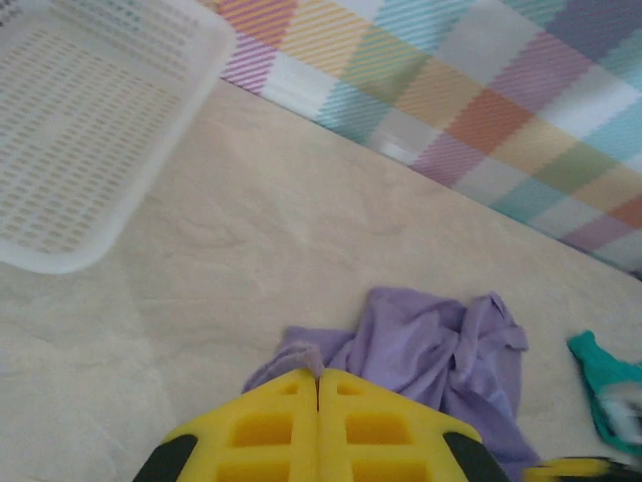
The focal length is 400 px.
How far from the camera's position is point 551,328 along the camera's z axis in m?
0.601

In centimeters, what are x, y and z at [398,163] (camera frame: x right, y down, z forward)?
(13.5, -12.8, 63.9)

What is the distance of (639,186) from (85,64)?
2.663 ft

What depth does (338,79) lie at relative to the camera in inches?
20.98

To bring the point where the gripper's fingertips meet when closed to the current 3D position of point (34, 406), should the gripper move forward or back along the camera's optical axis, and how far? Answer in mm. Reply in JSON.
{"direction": "forward", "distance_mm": 211}

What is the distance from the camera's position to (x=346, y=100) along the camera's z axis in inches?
21.98

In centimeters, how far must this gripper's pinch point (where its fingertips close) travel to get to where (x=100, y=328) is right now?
32.2

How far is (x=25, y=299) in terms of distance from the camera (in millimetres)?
333

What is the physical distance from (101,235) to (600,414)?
661 mm

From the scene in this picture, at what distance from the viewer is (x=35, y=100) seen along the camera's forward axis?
1.353ft

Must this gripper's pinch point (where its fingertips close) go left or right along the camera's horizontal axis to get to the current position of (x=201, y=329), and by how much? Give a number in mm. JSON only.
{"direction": "left", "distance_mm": 112}

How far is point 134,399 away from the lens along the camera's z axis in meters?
0.334

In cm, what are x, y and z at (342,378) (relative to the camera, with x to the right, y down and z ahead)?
(0.6, 2.9, 8.4)

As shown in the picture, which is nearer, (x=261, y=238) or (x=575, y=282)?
(x=261, y=238)

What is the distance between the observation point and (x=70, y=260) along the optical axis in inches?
10.47

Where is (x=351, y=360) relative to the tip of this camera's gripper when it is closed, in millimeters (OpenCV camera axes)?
(37, 89, 319)

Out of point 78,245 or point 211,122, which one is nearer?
point 78,245

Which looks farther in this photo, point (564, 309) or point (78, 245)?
point (564, 309)

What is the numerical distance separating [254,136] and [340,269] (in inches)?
8.40

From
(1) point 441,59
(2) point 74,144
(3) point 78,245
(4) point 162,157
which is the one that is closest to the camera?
(4) point 162,157

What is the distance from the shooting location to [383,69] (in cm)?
51.3

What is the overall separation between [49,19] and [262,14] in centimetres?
24.9

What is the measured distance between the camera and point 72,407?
0.313 metres

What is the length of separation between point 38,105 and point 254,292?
30.1 cm

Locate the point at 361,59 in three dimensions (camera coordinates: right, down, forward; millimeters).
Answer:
(60, -235, 505)

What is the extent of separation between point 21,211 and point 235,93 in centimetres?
30.5

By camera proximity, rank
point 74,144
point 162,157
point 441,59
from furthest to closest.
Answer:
point 441,59, point 74,144, point 162,157
